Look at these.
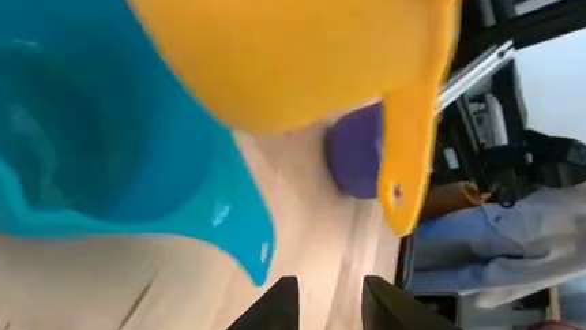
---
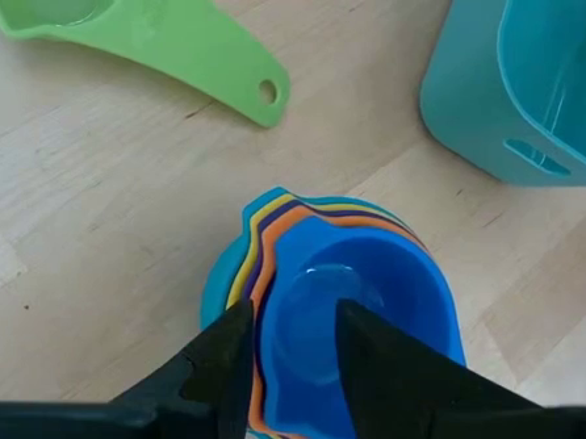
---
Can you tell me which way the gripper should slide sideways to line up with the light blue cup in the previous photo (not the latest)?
Left.
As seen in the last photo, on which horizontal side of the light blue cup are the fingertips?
Left.
